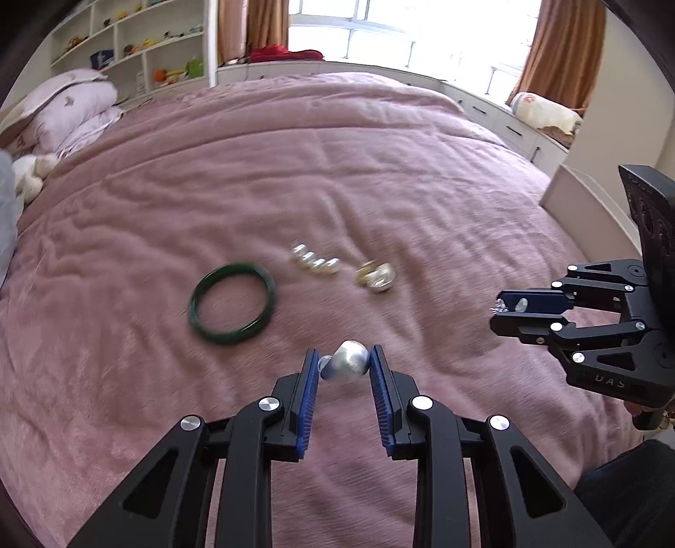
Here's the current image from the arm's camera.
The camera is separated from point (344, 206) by 10.7 inches.
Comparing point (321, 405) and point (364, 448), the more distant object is point (321, 405).
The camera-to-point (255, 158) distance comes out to 13.3 inches.
